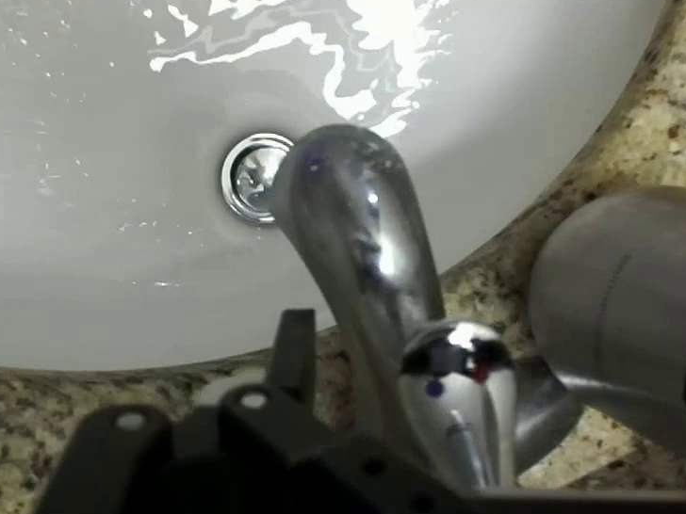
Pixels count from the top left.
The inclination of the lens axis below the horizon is 74°.
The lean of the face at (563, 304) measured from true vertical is 4°.
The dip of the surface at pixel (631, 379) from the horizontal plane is 86°.
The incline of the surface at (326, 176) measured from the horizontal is 26°.
